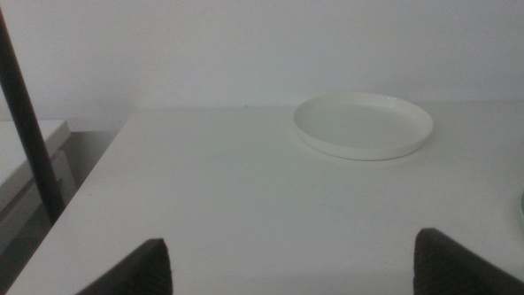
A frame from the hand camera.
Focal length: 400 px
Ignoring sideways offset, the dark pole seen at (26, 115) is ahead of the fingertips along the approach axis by 29.0 cm.
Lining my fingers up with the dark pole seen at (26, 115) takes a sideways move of 25.8 cm to the left.
